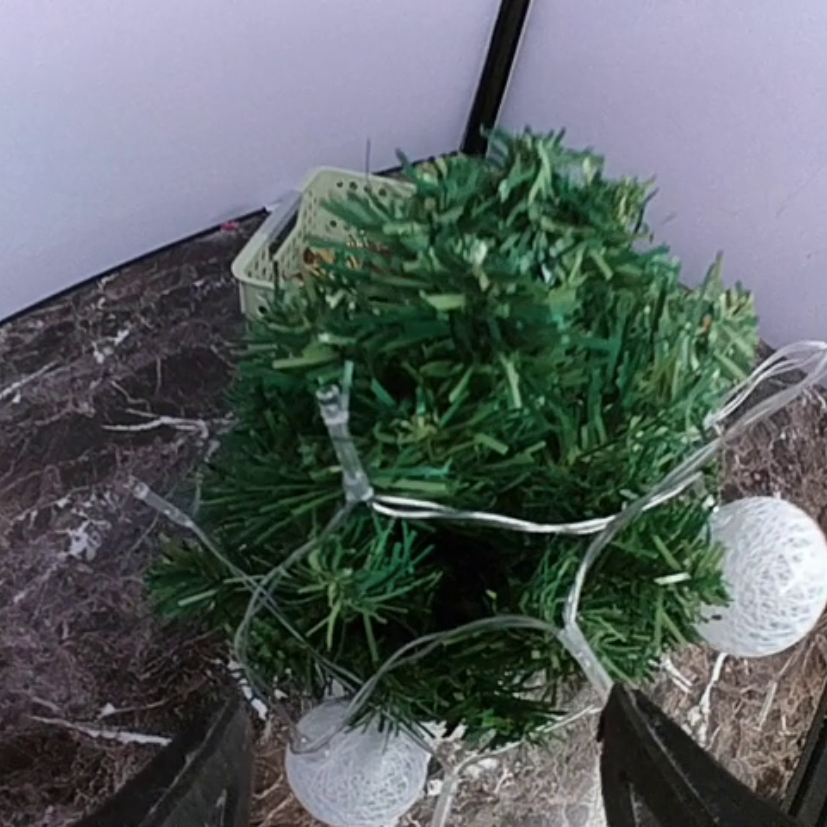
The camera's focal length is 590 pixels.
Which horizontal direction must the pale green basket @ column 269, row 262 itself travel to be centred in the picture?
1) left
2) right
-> 2)
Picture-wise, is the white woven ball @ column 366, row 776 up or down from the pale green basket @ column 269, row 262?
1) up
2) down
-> 2)
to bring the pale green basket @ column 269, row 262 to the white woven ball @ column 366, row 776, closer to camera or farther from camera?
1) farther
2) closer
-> 2)
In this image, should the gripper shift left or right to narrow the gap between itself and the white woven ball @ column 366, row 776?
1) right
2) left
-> 2)
